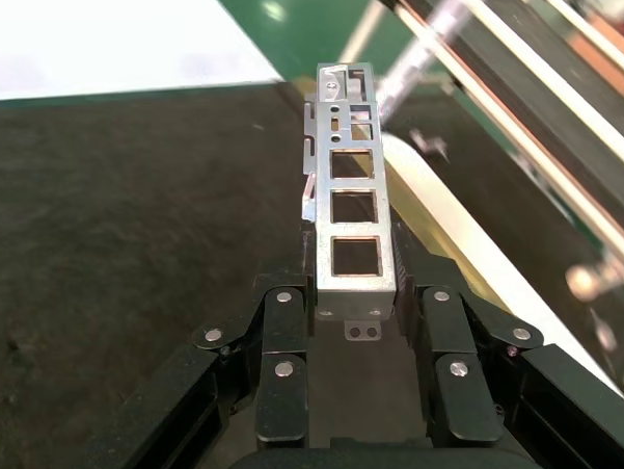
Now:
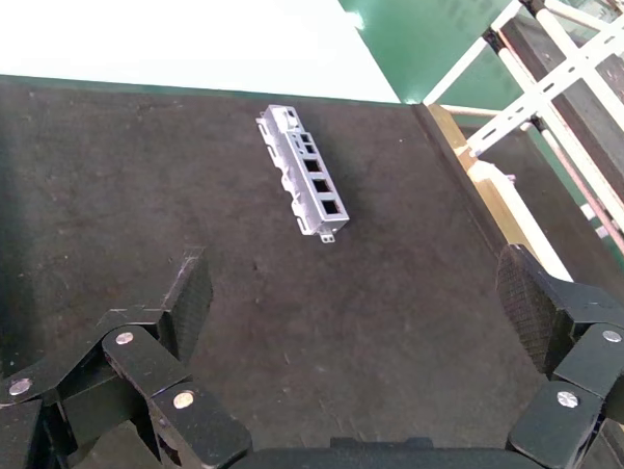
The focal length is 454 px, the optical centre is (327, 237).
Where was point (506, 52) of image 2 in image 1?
[401, 9]
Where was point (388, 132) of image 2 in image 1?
[240, 120]
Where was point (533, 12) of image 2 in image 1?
out of view
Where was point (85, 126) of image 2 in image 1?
out of view
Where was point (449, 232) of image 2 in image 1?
hidden
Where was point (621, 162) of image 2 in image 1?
[540, 109]
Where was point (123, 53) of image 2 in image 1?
out of view
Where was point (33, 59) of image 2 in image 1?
out of view
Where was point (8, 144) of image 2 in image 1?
out of view
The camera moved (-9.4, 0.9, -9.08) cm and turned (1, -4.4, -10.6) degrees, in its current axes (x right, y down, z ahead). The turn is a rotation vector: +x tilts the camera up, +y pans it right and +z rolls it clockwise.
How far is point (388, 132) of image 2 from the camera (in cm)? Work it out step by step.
Same point in image 1: (240, 120)
Lens distortion: small
With the camera's turn undone = (240, 120) rotated by (-1, 4.4, 10.6) degrees = (298, 119)
Parallax in x = 298 - 388 = -90 px
Pixels from centre = 298 - 327 = -29 px
Depth = (focal length * move right - pixels from centre * move ahead) / parallax = (454 * (-9.4) - (-29) * (-9.08)) / (-90) = (-4267.6 - 263.32) / (-90) = -4530.92 / (-90) = 50.3 cm
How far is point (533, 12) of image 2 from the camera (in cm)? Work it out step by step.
Same point in image 1: out of view, so can't triangulate
Estimated depth ≈ 99.2 cm
